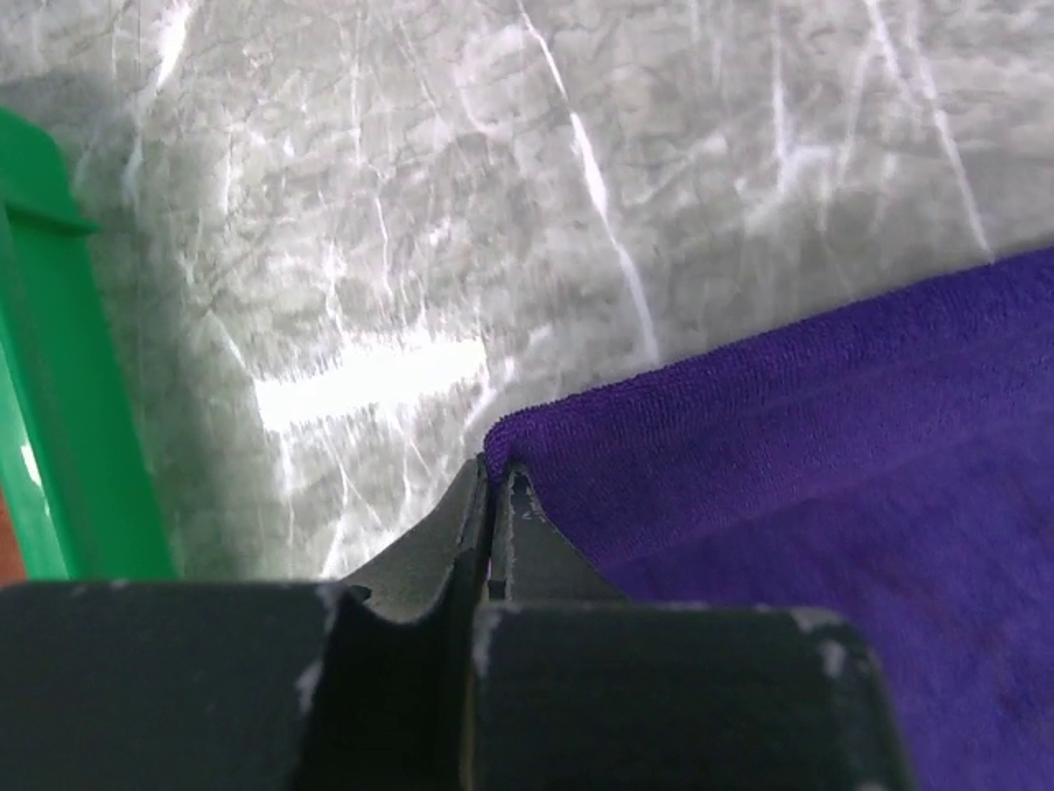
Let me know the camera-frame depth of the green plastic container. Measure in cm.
15.3 centimetres
